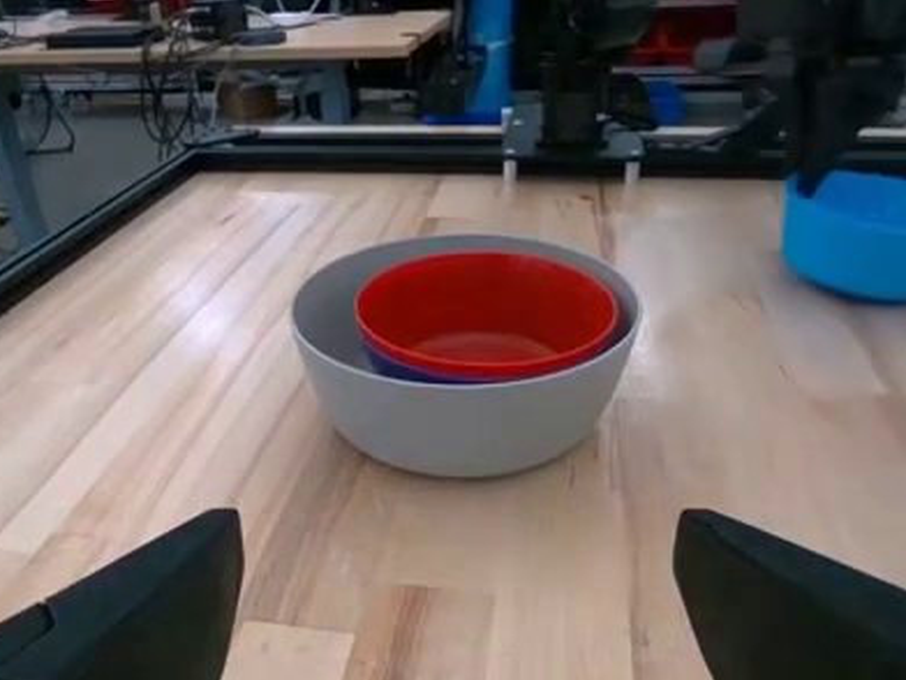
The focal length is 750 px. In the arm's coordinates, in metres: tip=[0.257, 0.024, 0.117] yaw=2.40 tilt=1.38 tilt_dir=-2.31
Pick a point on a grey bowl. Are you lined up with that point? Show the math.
Grey bowl: at (458, 401)
Where the gripper would land if lowered straight down: below the image
Offset right in the image ≈ 0.011 m
Offset up in the image ≈ 0.167 m
Image right, in the arm's axes = (cos(yaw), sin(yaw)) = (cos(2.40), sin(2.40)) = (-0.737, 0.675)
Image up, in the arm's axes = (-sin(yaw), cos(yaw)) = (-0.675, -0.737)
Move = offset right × image right + offset up × image up = 0.011 × (-0.737, 0.675) + 0.167 × (-0.675, -0.737) = (-0.121, -0.116) m
Goal = tip + move = (0.257, 0.024) + (-0.121, -0.116) = (0.136, -0.092) m
Length of the move = √((-0.121)² + (-0.116)²) = 0.168 m
Lined up (within 0.02 m)? 0.168 ≥ 0.02, so no
